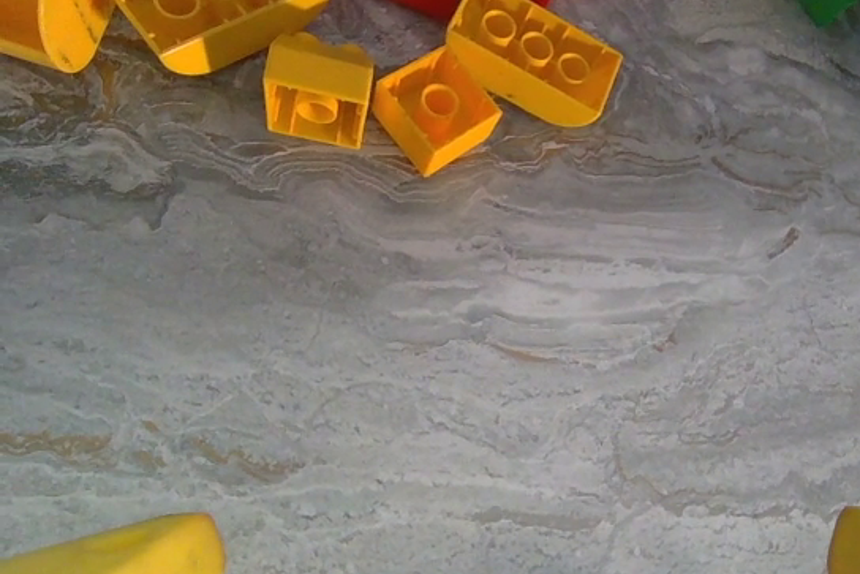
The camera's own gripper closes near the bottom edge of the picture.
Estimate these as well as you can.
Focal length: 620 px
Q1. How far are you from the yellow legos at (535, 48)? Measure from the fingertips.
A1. 199 millimetres

